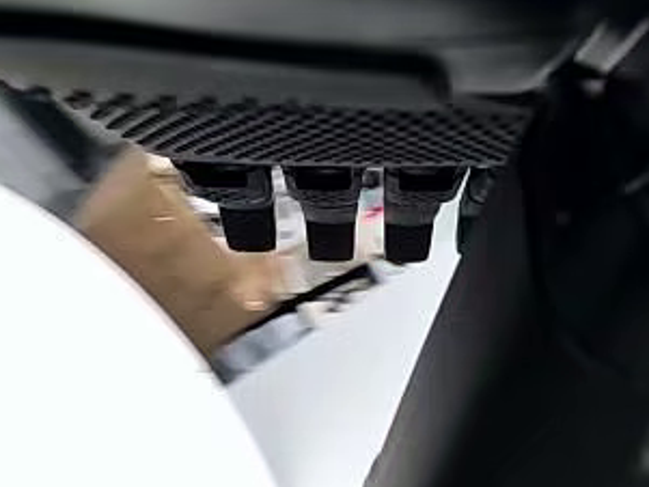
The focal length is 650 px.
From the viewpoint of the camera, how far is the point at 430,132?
0.258 feet

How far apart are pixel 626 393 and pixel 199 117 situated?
56 mm

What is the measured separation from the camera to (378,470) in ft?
0.26

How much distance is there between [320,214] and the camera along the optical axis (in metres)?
0.16

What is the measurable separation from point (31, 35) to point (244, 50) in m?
0.02

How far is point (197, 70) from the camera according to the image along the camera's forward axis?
0.222 feet

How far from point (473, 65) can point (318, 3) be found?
0.049ft

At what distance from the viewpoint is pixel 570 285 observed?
0.05 metres

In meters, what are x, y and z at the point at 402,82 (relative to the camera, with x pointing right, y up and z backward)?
(0.008, 0.015, -0.065)

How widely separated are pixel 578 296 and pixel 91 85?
0.174 feet

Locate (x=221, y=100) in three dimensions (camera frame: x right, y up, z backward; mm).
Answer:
(-11, 15, -76)

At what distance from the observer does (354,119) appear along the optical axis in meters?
0.08

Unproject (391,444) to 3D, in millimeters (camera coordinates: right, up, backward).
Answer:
(8, -24, -75)

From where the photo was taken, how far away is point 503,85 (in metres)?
0.06

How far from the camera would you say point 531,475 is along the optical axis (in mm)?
56

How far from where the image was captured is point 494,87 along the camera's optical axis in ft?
0.21
